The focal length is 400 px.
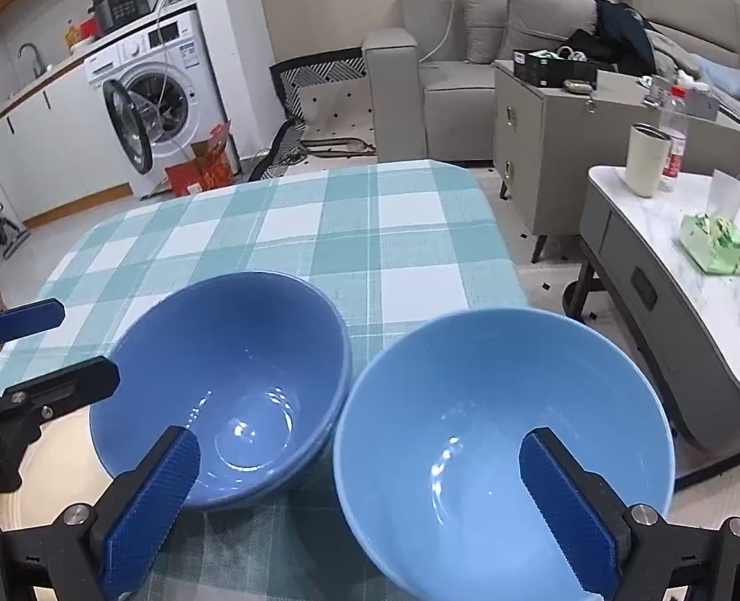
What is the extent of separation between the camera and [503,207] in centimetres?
127.3

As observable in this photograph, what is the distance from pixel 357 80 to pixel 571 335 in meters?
2.097

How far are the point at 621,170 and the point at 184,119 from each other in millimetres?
1679

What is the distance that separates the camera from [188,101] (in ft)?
4.766

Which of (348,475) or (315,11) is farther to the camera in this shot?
(315,11)

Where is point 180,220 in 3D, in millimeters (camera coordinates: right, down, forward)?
(-289, -126, 548)

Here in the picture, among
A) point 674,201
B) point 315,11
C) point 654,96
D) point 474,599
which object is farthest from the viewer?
point 315,11

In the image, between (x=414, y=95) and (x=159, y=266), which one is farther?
(x=414, y=95)

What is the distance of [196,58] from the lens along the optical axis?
1.316 meters

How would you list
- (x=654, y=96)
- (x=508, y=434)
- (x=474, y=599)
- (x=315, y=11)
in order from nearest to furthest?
(x=474, y=599), (x=508, y=434), (x=654, y=96), (x=315, y=11)

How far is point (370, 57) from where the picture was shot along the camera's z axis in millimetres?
1164

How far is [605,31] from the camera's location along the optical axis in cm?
112.5

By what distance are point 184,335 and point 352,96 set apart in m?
2.066

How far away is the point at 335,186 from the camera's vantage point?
21.50 inches

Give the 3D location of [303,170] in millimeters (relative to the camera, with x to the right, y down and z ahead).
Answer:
(-292, -581, 1668)

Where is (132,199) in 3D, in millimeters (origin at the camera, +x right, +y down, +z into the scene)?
(-1298, -573, 1835)

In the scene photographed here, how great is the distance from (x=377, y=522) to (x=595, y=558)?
12.1cm

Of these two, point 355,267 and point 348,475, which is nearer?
point 348,475

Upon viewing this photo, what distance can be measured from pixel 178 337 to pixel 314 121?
209.0 centimetres

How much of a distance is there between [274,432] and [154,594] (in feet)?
0.510

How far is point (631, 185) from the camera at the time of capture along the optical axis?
2.064ft

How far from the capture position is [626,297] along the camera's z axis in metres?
0.612

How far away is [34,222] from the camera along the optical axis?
195.0 centimetres
